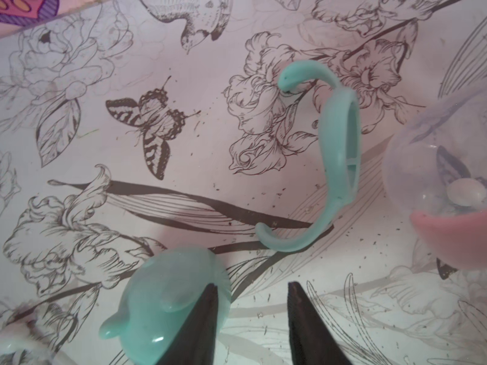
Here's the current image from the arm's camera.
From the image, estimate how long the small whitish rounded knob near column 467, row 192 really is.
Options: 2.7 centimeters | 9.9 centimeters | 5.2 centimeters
2.7 centimeters
